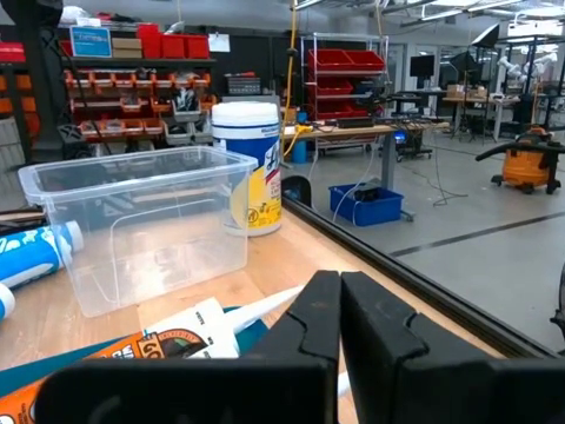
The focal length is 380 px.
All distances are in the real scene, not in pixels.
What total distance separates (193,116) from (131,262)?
1892mm

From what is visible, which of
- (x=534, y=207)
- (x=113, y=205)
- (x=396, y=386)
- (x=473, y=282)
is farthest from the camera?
(x=534, y=207)

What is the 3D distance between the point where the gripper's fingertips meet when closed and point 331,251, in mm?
461

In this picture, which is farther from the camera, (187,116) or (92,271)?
(187,116)

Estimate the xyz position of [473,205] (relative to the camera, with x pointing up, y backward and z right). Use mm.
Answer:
(55, -3167, 1632)

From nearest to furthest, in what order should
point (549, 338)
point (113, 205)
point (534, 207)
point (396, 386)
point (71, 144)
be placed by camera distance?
point (396, 386) → point (113, 205) → point (71, 144) → point (549, 338) → point (534, 207)

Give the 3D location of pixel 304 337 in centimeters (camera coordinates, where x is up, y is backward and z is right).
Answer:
(-2.1, -6.4, 0.4)

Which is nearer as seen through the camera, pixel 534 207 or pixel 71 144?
pixel 71 144

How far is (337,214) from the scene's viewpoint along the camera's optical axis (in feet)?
9.541

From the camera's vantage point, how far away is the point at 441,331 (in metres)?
0.066

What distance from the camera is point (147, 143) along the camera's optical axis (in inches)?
89.37

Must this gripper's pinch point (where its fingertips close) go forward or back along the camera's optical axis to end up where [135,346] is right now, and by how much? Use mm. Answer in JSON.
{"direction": "forward", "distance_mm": 150}

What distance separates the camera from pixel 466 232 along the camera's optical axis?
2.639m

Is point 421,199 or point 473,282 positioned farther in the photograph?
point 421,199

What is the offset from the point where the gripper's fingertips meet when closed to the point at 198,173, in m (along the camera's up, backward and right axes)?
(0.063, -0.334, -0.112)

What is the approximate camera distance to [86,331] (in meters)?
0.407

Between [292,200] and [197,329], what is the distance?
511 mm

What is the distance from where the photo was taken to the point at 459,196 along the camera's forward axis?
3.423 meters

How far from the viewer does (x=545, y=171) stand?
3.317 m

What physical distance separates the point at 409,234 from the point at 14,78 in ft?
8.554

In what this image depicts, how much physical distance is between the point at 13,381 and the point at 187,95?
211.7cm

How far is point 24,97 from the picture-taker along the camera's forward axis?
2.273m

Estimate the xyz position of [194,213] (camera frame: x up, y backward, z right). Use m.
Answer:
(-0.002, -0.462, -0.104)

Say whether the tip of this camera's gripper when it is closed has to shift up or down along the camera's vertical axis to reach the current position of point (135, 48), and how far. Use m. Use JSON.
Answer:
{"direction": "up", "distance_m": 0.896}

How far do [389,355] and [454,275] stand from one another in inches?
89.43

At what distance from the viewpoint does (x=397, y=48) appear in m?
4.945

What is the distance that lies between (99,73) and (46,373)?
2.161 m
